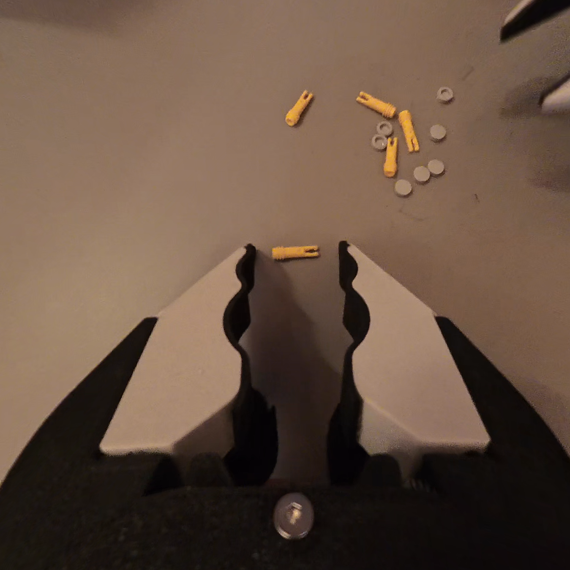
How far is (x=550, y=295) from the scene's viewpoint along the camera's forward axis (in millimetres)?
150

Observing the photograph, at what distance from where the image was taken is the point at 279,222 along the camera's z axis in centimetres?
16.0

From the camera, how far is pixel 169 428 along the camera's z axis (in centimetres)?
6.7

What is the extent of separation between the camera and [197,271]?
15.6cm

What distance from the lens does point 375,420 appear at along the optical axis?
6.8cm

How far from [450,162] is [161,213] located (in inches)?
5.62

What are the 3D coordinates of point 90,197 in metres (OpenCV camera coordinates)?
(-0.091, -0.042, 0.164)

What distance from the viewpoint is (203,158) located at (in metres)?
0.17

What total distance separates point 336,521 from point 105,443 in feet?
0.14

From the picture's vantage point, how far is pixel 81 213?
16.2cm

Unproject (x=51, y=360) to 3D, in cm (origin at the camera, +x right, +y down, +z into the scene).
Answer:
(-9.8, 3.1, 14.9)

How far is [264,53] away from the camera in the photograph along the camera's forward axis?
17.8 cm

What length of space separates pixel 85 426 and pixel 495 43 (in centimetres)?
24.7

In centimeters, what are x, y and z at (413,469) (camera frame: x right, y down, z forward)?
(2.5, 3.5, 6.4)

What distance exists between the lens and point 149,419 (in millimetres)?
69
